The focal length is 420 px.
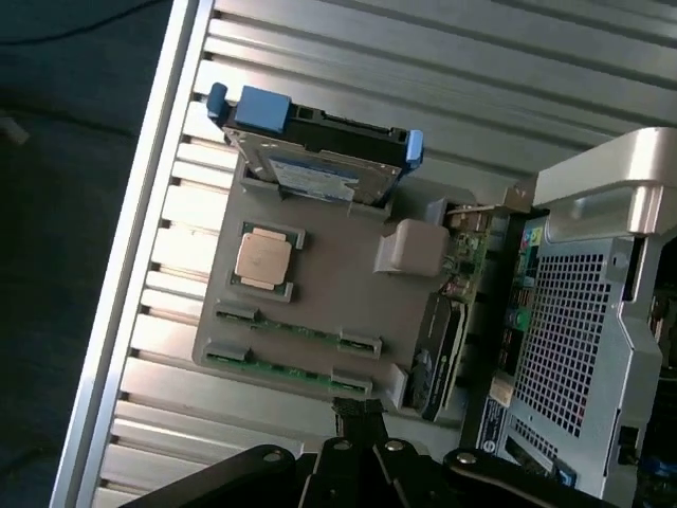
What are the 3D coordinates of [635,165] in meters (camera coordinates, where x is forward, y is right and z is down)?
(0.224, 0.162, -0.051)

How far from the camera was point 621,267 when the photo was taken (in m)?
0.23

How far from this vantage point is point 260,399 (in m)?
0.38

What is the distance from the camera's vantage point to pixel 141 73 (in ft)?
4.08

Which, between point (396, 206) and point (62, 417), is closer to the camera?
point (396, 206)

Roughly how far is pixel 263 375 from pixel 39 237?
3.914 feet

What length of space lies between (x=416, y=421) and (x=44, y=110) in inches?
55.65

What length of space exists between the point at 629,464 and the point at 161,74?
450mm

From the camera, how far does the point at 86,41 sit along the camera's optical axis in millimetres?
1248

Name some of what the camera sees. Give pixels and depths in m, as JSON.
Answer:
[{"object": "hard drive", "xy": [318, 170], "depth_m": 0.268}, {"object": "processor", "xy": [262, 258], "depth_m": 0.357}, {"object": "ram", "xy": [299, 330], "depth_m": 0.363}, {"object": "grey holder", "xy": [340, 286], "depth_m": 0.372}, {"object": "slatted worktop", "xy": [423, 62], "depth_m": 0.390}]

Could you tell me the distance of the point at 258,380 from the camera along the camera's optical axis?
37.5 cm

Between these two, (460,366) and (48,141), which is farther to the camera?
(48,141)

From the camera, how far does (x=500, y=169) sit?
38.8 centimetres

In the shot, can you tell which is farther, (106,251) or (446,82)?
(106,251)

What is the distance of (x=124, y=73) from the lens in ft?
4.08

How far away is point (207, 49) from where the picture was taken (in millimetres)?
384

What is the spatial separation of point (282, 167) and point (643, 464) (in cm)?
39.5

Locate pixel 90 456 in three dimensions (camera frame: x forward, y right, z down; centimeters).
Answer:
(36.9, -22.2, 17.7)
